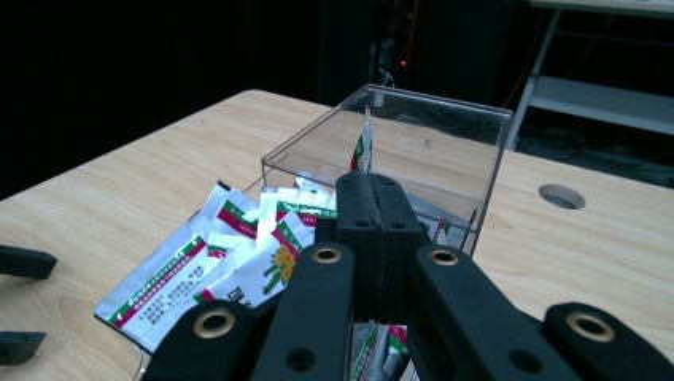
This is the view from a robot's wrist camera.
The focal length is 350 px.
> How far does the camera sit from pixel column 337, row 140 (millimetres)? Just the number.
349
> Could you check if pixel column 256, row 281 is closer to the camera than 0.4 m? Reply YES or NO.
YES
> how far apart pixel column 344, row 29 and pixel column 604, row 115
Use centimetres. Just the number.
120.4
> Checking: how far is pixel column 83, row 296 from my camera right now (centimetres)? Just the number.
28.4
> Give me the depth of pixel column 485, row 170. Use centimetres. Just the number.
36.5
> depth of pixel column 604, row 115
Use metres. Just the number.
1.513
